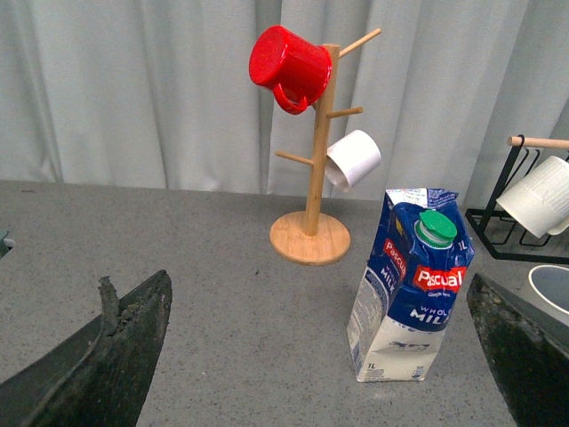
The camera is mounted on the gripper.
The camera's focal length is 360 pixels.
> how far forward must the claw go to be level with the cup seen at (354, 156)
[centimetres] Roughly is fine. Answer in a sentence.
The remaining forward travel before the fingers are even with the cup seen at (354, 156) is 40 cm.
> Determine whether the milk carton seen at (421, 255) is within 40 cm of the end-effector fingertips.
yes
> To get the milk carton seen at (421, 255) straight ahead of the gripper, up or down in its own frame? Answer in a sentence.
In gripper coordinates, the vertical direction toward the milk carton seen at (421, 255) is down.
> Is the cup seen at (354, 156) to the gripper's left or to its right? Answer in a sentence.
Relative to the gripper, the cup seen at (354, 156) is on the right.
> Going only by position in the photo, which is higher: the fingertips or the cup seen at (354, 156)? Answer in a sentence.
In the photo, the cup seen at (354, 156) appears higher than the fingertips.
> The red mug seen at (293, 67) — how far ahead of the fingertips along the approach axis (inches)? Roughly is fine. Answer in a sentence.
The forward distance from the fingertips along the approach axis to the red mug seen at (293, 67) is 13 in.
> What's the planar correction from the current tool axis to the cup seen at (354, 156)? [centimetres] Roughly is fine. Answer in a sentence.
The sideways and vertical offset from the gripper's axis to the cup seen at (354, 156) is 9 cm right and 11 cm down.
